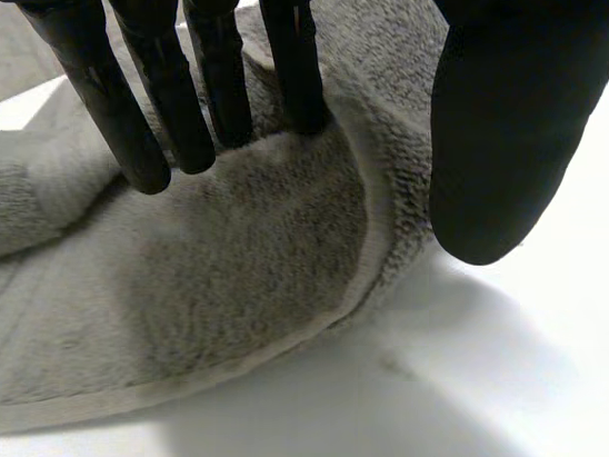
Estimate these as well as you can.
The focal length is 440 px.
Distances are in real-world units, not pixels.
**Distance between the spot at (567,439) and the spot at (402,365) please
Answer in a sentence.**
The real-world distance between the spot at (567,439) and the spot at (402,365) is approximately 3.0 in.

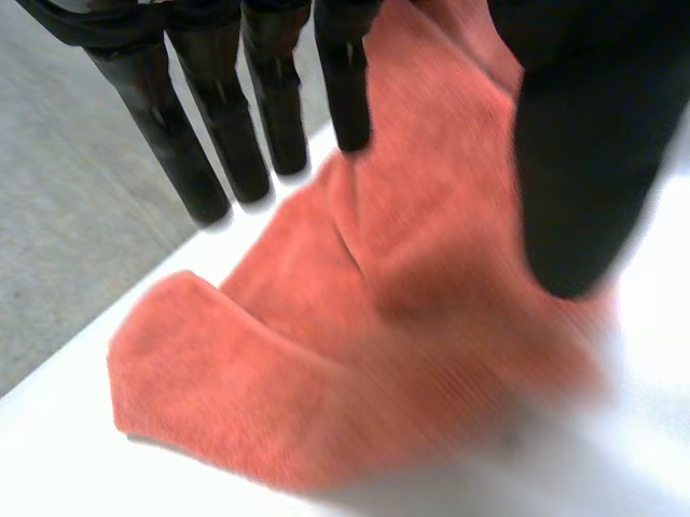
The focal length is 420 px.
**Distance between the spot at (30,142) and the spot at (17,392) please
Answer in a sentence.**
The real-world distance between the spot at (30,142) and the spot at (17,392) is approximately 14.2 in.

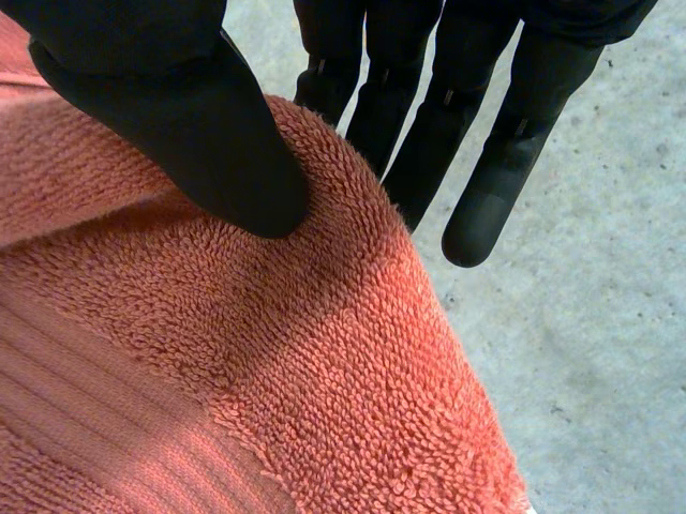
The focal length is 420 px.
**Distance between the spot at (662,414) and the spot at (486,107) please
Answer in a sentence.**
The real-world distance between the spot at (662,414) and the spot at (486,107) is approximately 18.1 in.

